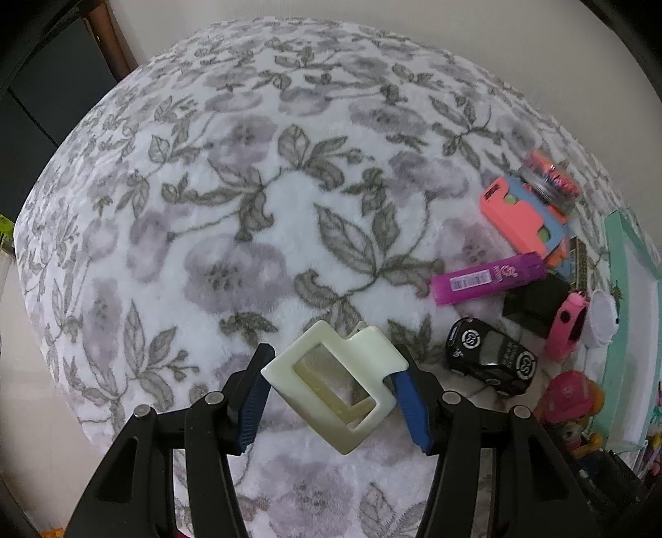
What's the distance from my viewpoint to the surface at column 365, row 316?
Roughly 148 mm from the viewpoint.
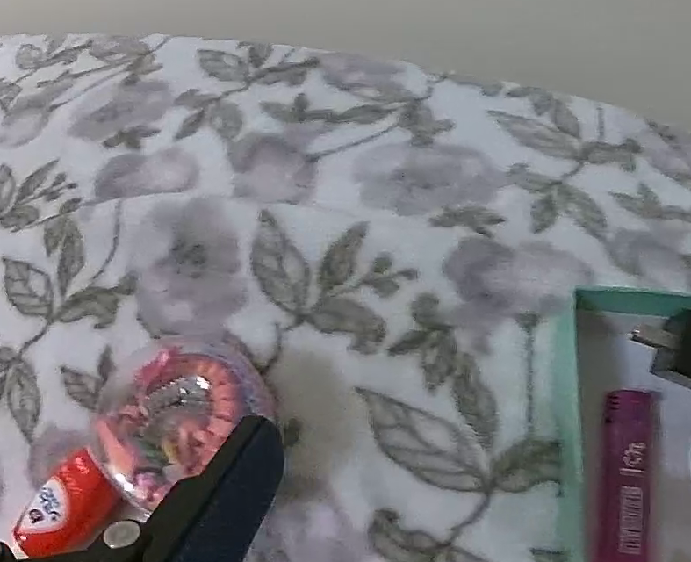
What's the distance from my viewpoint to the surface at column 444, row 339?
Roughly 222 mm from the viewpoint.
